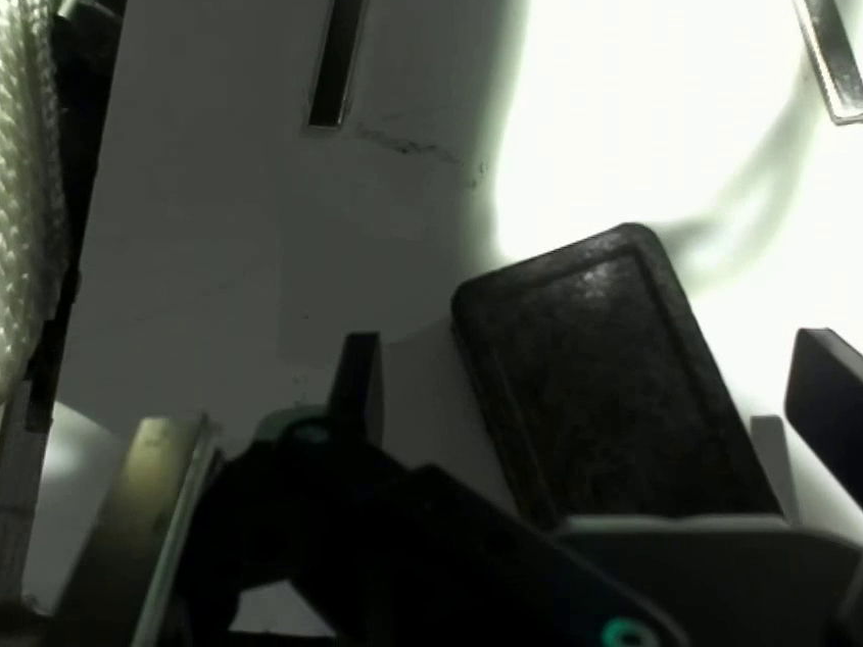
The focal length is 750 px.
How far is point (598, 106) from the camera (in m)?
0.212
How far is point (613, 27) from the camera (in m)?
0.219
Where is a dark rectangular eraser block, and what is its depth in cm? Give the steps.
Location: (621, 441)
Edge pixels: (494, 446), (713, 362)
Apparent size = √((713 − 494)² + (446 − 362)²) = 235 px
Actual size ≈ 5.5 cm
Distance from the camera = focal length × actual size ÷ apparent size = 750 × 5.5 ÷ 235 = 17.6 cm
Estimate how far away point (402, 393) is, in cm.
19.3
